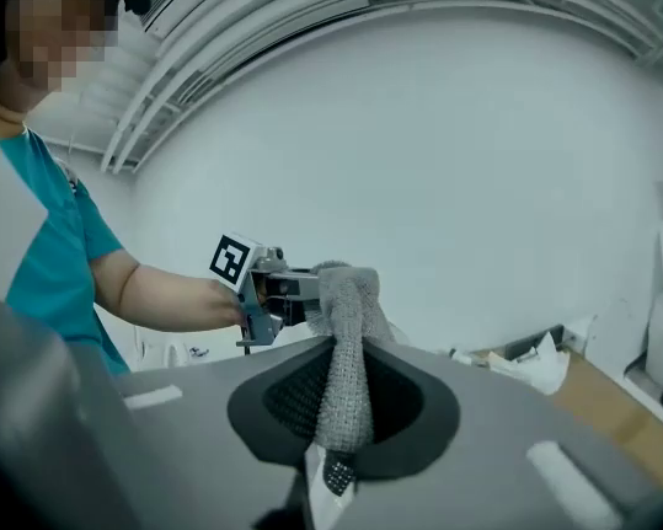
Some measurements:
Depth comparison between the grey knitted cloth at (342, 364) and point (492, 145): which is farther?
point (492, 145)
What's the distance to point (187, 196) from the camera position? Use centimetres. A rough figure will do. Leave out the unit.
119
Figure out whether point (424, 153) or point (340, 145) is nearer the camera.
point (424, 153)
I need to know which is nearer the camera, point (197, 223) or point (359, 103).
point (359, 103)
